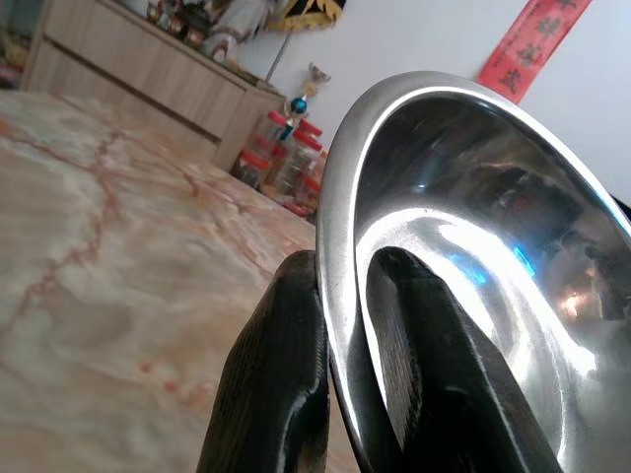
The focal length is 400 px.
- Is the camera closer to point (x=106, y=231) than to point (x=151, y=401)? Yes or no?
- no
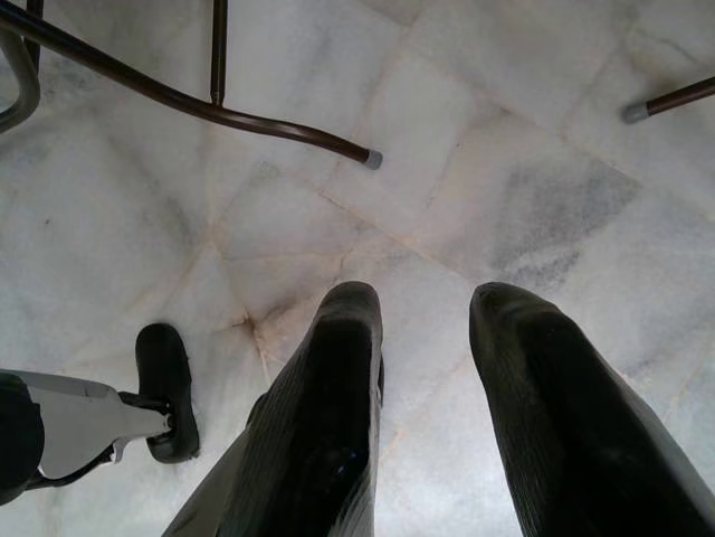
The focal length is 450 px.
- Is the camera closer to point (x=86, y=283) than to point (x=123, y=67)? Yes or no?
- no
